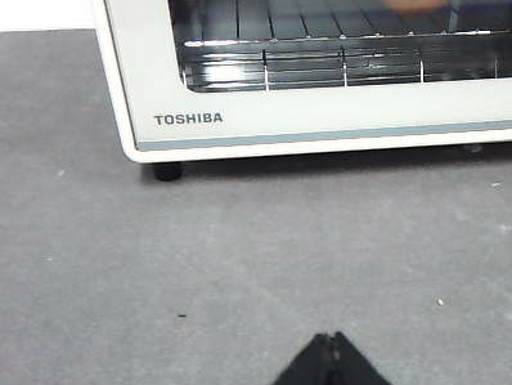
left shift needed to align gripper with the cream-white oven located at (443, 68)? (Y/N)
N
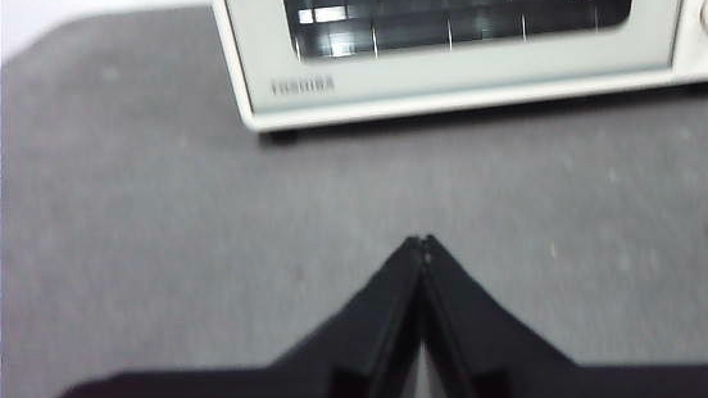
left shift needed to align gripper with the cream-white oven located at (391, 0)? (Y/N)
Y
